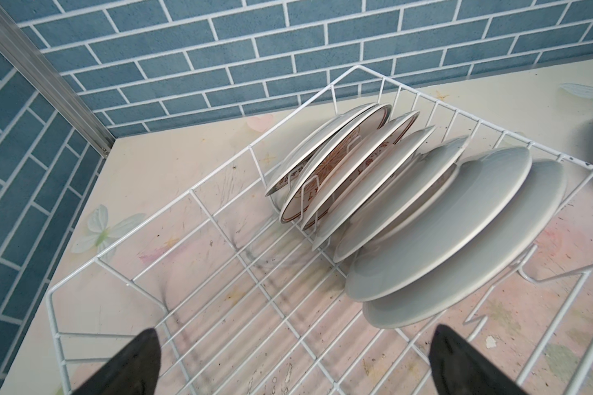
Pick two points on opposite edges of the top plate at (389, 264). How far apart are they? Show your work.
Real size ≈ 17.3 cm
Edge pixels: (352, 298), (528, 150)
Size in the image = √((528 - 352)² + (298 - 150)²) = 230 px
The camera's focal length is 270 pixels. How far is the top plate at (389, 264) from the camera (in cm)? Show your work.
Distance from the camera = focal length · real size / size in the image = 270 · 17.3 / 230 = 20.3 cm
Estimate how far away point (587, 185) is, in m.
0.362
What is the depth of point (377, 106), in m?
0.270
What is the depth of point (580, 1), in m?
0.455
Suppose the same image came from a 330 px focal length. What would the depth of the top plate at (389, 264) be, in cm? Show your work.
Distance from the camera = focal length · real size / size in the image = 330 · 17.3 / 230 = 24.8 cm
